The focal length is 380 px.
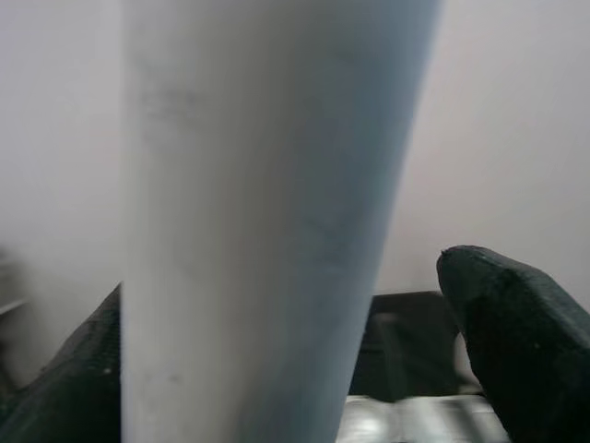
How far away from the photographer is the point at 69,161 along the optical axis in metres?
0.78

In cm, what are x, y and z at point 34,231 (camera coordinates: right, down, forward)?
(-58.8, 2.1, 82.5)

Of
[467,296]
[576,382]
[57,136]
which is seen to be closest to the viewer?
[576,382]

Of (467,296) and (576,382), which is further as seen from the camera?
(467,296)

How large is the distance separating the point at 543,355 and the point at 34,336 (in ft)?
3.71

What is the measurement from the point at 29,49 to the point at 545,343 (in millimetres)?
999

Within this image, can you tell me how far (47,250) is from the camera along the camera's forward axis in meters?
0.84

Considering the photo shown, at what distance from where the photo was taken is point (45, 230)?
82.2 cm

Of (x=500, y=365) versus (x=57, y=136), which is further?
(x=57, y=136)

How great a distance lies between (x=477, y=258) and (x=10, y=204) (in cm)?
99.5

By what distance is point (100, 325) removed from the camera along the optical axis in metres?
0.07

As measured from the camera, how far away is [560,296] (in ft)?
0.22

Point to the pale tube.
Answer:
(268,222)

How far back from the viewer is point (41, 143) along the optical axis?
78.2 cm

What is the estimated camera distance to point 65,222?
81.0 centimetres

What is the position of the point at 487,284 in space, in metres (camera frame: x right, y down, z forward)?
(0.040, 0.013, 0.078)

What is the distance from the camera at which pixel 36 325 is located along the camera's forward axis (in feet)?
2.97

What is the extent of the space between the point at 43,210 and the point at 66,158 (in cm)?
13.3
